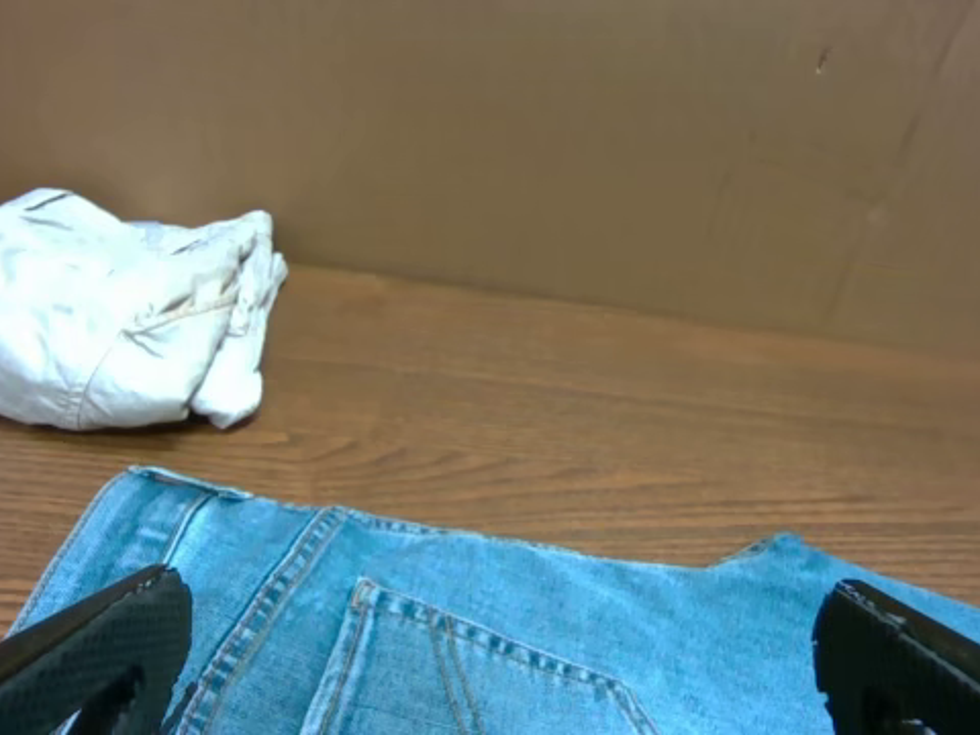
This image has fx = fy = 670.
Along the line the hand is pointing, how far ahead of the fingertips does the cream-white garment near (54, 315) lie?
~0.266 metres
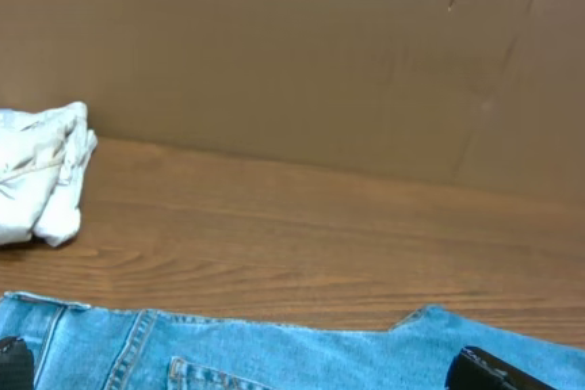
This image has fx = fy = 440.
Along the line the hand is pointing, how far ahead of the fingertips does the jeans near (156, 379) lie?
~0.133 metres
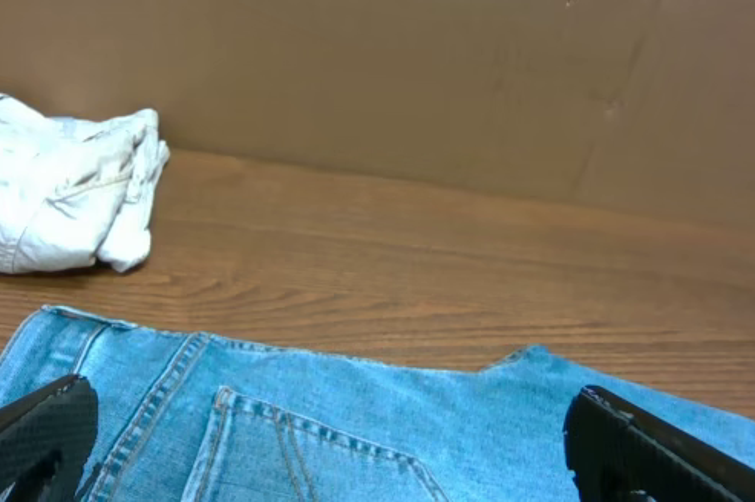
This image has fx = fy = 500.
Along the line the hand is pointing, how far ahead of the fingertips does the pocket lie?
~0.106 metres
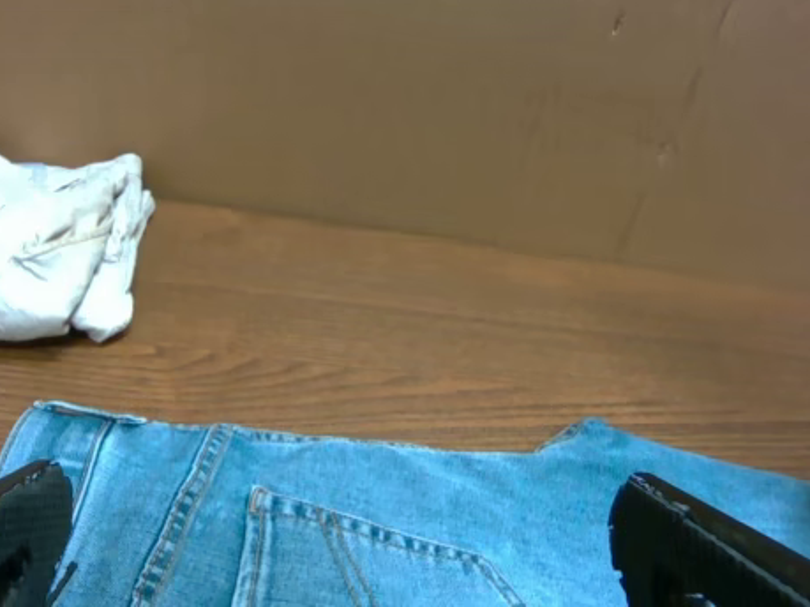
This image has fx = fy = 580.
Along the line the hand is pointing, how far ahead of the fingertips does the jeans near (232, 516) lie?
~0.124 metres
